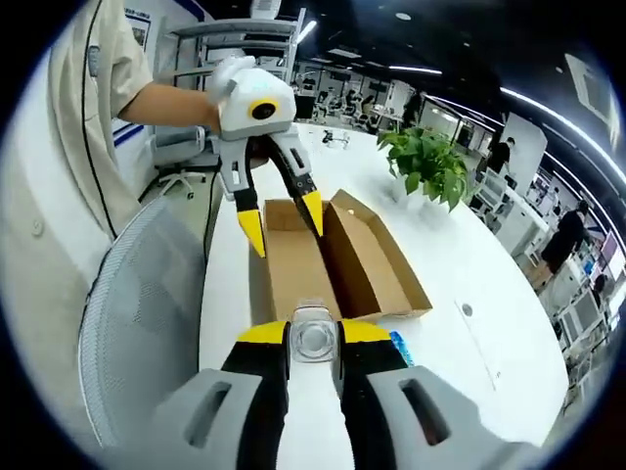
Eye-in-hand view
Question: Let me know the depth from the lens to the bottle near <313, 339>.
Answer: 0.109 m

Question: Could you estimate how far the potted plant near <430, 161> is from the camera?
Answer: 0.544 m

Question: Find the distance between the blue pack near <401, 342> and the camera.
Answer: 0.284 m

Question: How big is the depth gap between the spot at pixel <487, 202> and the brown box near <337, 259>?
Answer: 1.863 m

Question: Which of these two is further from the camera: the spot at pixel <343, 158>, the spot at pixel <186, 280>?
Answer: the spot at pixel <343, 158>

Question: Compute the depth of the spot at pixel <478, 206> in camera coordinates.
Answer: 2.645 m

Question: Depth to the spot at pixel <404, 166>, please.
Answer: 0.609 m

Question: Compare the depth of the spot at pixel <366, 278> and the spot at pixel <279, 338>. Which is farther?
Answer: the spot at pixel <366, 278>

